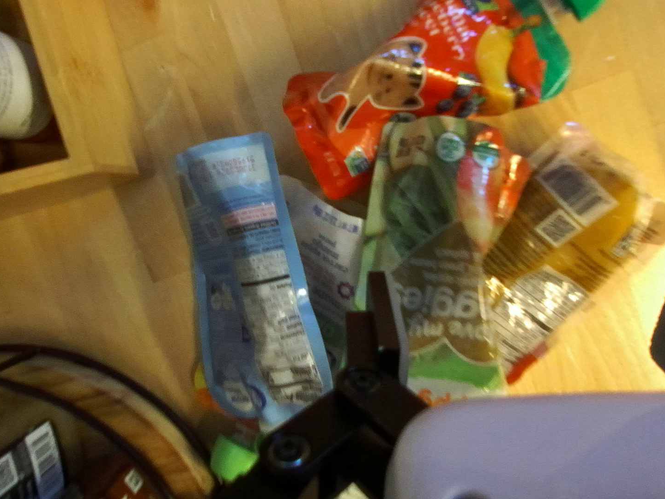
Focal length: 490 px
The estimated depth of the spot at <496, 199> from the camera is 0.189 metres.
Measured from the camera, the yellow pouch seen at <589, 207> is 0.195 metres away.
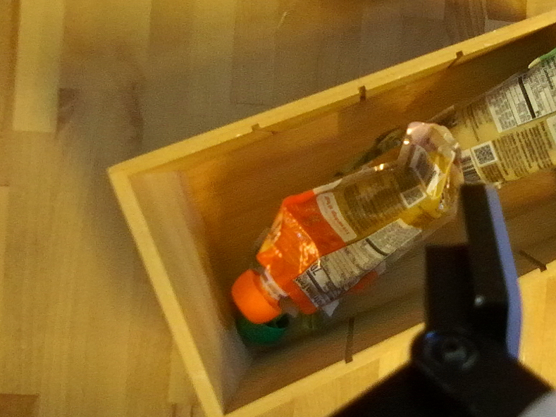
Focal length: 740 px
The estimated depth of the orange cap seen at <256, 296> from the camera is 0.441 metres.
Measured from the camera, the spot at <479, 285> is 0.111 metres away.
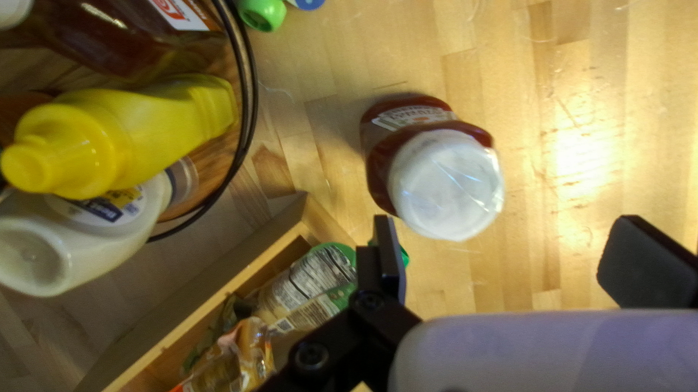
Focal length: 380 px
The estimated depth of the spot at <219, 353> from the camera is 0.321 metres.
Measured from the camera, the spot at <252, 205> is 0.340 metres away.
